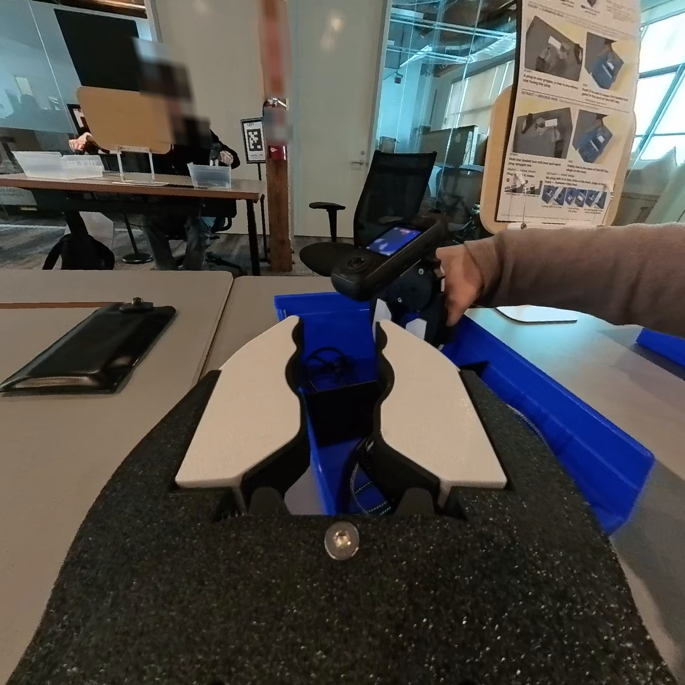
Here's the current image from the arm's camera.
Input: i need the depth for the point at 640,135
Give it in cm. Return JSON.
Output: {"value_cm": 347.4}
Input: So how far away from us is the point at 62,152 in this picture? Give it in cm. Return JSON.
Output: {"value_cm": 301.6}
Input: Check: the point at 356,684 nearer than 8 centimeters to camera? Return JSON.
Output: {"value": true}
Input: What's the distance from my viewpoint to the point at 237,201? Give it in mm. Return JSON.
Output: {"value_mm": 3501}
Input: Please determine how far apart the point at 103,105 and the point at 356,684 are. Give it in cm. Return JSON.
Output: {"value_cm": 202.1}
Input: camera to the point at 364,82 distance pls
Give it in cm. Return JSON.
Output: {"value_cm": 311.2}
